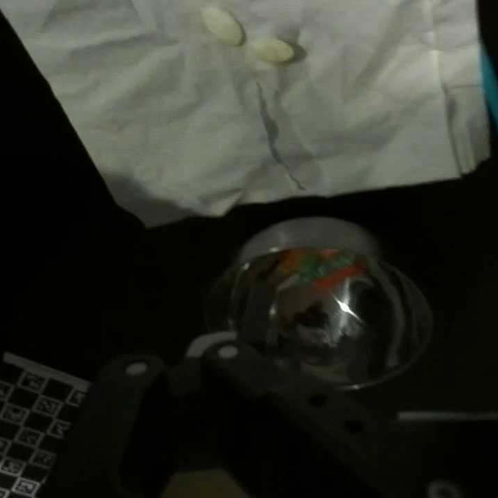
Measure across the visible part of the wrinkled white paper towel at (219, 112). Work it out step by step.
Real span ≈ 20.8 cm
Edge pixels: (66, 112), (485, 112)
Apparent span = 485 − 66 = 419 px
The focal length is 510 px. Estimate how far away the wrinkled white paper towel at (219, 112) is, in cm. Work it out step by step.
Distance = focal length × real span / apparent span = 510 × 20.8 / 419 = 25.3 cm
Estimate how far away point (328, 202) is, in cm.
29.0
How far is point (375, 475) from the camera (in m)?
0.07
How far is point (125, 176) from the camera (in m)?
0.28
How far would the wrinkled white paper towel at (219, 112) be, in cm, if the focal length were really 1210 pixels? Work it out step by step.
Distance = focal length × real span / apparent span = 1210 × 20.8 / 419 = 60.1 cm
